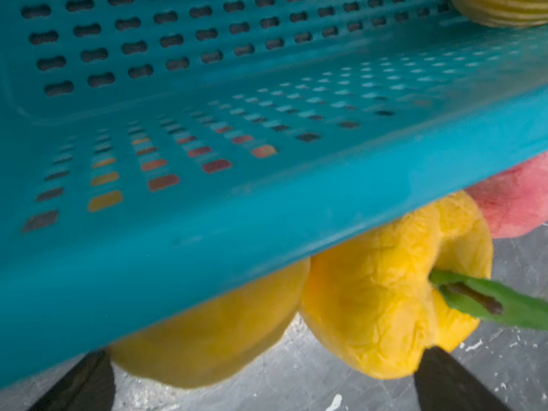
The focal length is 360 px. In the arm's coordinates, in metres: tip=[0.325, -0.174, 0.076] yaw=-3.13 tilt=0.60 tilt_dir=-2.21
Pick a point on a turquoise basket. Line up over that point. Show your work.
Turquoise basket: at (67, 124)
Going straight down, the gripper lands at: (254, 351)
Gap right in the picture ≈ -0.051 m
Gap up in the picture ≈ 0.063 m
Picture right, in the arm's axes = (cos(yaw), sin(yaw)) = (cos(-3.13), sin(-3.13)) = (-1.000, -0.012)
Picture up, in the arm's axes = (-sin(yaw), cos(yaw)) = (0.012, -1.000)
Move = gap right · picture right + gap up · picture up = -0.051 · (-1.000, -0.012) + 0.063 · (0.012, -1.000) = (0.052, -0.062) m
Goal = tip + move = (0.325, -0.174) + (0.052, -0.062) = (0.377, -0.236) m
Distance to move = √(0.052² + (-0.062)²) = 0.081 m
Lined up to begin with (within 0.02 m)? 0.081 ≥ 0.02, so no
